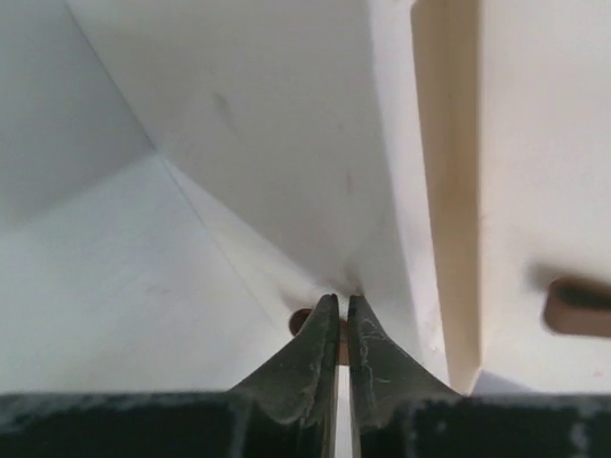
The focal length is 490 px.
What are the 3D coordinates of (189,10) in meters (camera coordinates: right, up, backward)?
(-0.022, 0.042, -0.098)

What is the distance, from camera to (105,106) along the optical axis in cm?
12.8

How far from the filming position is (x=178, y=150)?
13.8cm

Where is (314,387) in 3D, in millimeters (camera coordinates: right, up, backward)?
(2, -26, -80)

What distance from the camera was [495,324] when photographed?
0.699 ft

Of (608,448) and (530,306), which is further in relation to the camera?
(530,306)

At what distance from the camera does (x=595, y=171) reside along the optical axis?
11.9 centimetres

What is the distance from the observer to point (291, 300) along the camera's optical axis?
0.183 meters

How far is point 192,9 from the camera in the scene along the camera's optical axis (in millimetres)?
98

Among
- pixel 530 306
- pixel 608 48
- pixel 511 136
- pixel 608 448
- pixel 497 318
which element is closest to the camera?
pixel 608 448

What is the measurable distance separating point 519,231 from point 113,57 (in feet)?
0.410

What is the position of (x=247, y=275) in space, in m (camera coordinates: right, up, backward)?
(-0.021, -0.018, -0.186)

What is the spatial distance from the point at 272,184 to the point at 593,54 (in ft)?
0.258

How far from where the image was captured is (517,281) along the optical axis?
17.5 centimetres

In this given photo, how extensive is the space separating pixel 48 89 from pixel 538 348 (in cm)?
20.5

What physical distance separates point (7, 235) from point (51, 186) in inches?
0.58

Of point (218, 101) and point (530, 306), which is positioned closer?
point (218, 101)

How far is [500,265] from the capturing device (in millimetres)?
173

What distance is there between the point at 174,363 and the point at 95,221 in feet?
0.208

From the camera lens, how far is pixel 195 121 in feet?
0.407

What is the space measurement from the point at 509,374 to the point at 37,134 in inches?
9.29

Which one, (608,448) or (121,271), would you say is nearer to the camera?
(608,448)

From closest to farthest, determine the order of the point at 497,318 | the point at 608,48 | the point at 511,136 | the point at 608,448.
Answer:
the point at 608,448 → the point at 608,48 → the point at 511,136 → the point at 497,318
